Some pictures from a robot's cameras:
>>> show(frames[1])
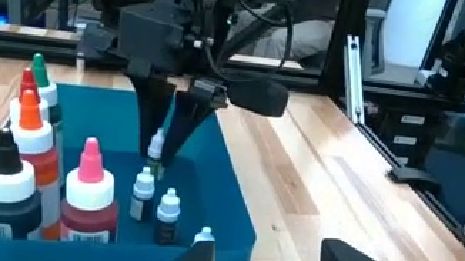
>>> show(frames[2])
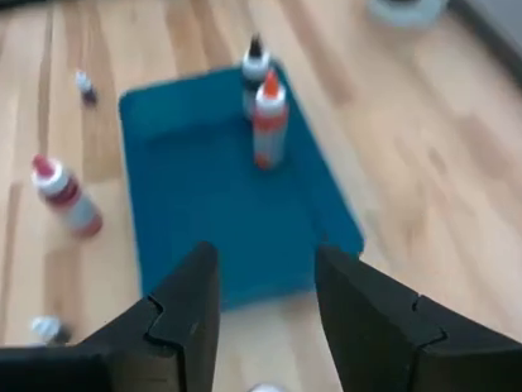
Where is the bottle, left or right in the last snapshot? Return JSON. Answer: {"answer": "left"}
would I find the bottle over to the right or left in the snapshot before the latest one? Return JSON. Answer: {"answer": "left"}
